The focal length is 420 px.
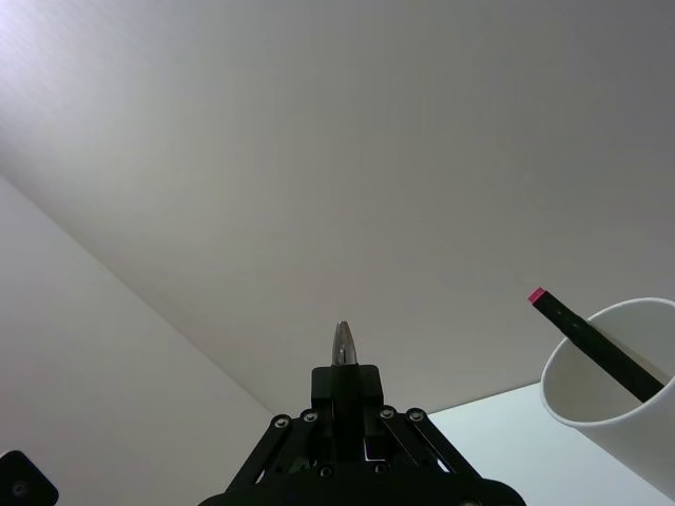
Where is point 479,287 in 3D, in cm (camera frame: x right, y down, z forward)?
(14.8, 3.5, 42.5)

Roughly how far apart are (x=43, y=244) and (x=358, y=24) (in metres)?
0.649

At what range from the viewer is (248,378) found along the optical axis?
2.735 ft

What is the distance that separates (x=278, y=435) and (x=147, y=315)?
0.677 meters

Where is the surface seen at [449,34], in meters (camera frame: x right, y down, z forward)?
(0.082, -0.157, 0.294)

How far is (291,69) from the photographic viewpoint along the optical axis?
369mm

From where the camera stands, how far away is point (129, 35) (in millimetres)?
428

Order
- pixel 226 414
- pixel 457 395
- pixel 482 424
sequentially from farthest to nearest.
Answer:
pixel 226 414 > pixel 457 395 > pixel 482 424

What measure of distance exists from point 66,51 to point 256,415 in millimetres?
637

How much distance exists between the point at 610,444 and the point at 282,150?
0.359 m

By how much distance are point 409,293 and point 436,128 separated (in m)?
0.201

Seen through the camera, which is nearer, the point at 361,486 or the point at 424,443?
the point at 361,486

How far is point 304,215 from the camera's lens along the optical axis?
0.476 meters

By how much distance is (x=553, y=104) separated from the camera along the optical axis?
11.47 inches

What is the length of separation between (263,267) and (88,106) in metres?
0.304

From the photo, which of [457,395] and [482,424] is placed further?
[457,395]

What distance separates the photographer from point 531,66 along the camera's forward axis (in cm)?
28.3

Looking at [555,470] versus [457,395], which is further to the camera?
[457,395]

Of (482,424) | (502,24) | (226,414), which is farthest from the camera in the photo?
(226,414)

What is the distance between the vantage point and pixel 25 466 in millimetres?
242

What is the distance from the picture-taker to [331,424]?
14.8 cm

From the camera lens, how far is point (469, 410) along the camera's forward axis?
0.509 m

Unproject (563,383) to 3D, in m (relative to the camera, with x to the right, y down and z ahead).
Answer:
(0.145, 0.082, 0.262)
